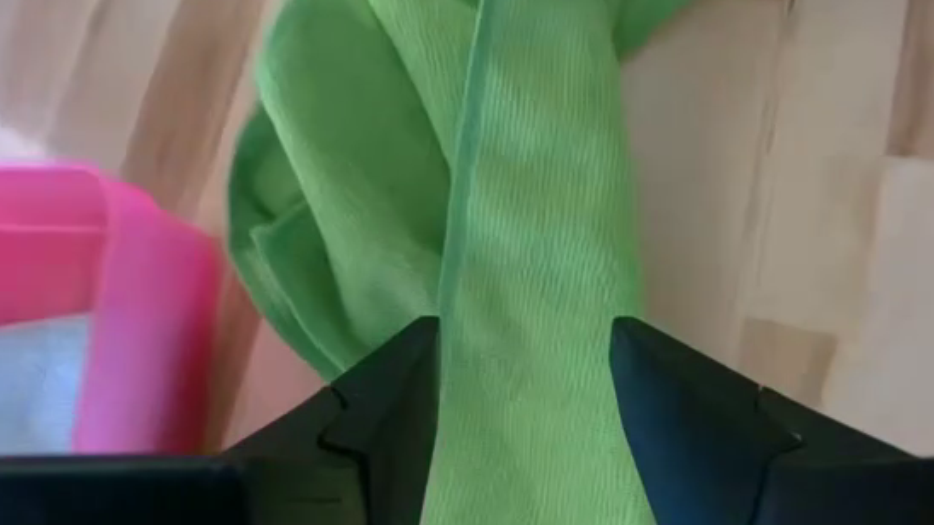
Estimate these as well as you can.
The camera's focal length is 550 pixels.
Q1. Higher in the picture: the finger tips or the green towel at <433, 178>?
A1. The green towel at <433, 178>.

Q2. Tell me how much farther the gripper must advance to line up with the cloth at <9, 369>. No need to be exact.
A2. 9 centimeters.

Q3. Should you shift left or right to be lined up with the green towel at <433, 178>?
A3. Left.

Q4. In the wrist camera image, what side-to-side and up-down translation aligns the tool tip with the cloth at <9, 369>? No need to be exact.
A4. Left: 20 centimeters, down: 6 centimeters.

